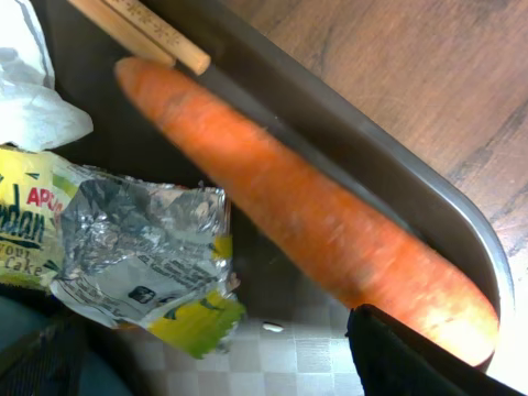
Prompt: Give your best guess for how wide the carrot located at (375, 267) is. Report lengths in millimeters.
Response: 23

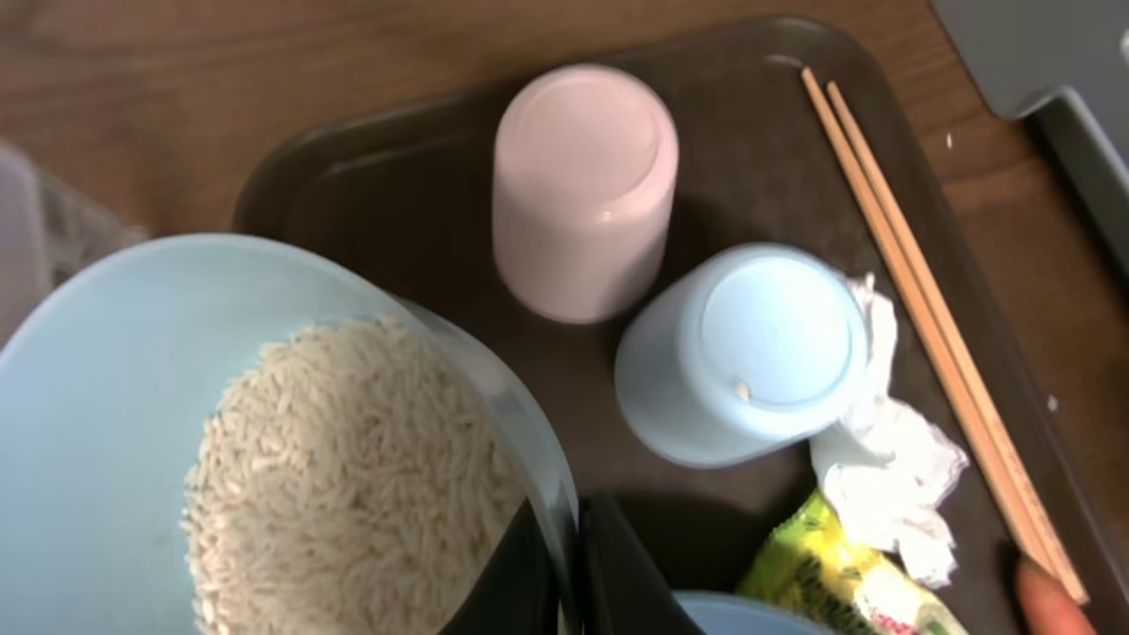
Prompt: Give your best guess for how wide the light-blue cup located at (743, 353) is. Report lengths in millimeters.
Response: 55

